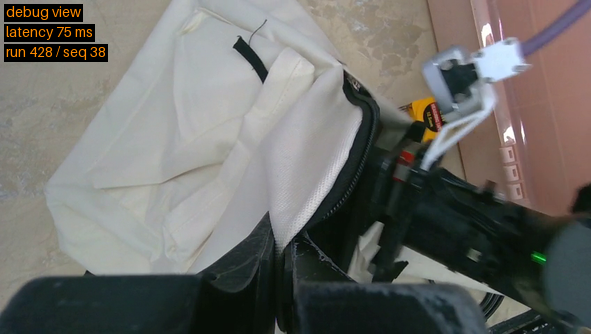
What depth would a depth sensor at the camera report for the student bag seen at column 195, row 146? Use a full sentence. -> The distance from the camera to the student bag seen at column 195, row 146 is 33.0 centimetres.
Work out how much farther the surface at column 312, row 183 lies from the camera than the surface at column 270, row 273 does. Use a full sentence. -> Relative to the camera, the surface at column 312, row 183 is deeper than the surface at column 270, row 273 by 3.9 centimetres.
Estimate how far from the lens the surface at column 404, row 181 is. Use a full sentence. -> The surface at column 404, row 181 lies at roughly 17.9 centimetres from the camera.
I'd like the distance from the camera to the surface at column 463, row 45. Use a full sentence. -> The camera's distance to the surface at column 463, row 45 comes out to 34.9 centimetres.
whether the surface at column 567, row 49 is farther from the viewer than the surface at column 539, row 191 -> no
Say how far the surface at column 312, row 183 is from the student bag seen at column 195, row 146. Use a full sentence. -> The direct distance between the surface at column 312, row 183 and the student bag seen at column 195, row 146 works out to 24.1 centimetres.
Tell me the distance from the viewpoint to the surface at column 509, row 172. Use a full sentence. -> The scene depth at the surface at column 509, row 172 is 31.0 centimetres.
